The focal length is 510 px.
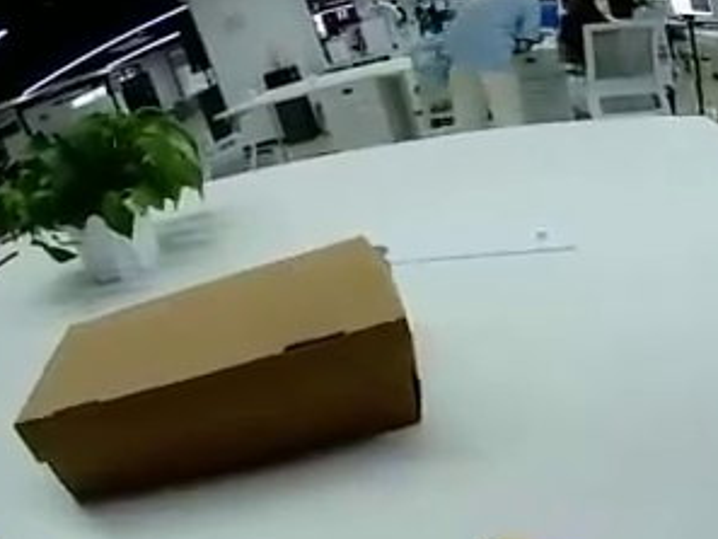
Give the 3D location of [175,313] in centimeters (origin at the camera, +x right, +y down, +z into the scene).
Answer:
(-15.3, 3.5, 40.5)

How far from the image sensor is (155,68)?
17.703ft

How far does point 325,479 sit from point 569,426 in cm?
17.5

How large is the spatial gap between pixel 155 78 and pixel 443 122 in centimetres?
393.4

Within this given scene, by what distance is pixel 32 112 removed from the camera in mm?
4807

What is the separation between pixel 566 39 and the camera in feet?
7.31

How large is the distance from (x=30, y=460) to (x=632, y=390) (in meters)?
0.54

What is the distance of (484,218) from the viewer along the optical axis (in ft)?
2.17

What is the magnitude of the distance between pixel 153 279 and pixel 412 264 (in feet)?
1.36

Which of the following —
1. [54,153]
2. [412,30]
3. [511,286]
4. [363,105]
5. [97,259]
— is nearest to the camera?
[511,286]

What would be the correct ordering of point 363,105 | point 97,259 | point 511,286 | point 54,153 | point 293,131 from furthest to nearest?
point 293,131 → point 363,105 → point 97,259 → point 54,153 → point 511,286

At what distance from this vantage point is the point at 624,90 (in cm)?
219.2

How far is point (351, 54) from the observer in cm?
542.7

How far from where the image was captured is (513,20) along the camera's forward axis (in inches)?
80.88

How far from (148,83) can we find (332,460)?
606.3 centimetres

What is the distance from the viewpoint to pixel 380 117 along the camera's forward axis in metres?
3.17

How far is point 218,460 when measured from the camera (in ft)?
1.13

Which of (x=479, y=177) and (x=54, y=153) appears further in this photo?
(x=479, y=177)

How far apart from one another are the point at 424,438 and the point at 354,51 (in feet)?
18.68

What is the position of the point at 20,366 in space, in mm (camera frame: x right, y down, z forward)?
(-476, 131, 599)

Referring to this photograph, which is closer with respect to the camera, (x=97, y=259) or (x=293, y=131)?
(x=97, y=259)

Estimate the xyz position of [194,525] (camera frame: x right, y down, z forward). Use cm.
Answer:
(-10.8, 17.7, 30.6)

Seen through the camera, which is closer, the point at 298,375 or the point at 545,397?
the point at 298,375
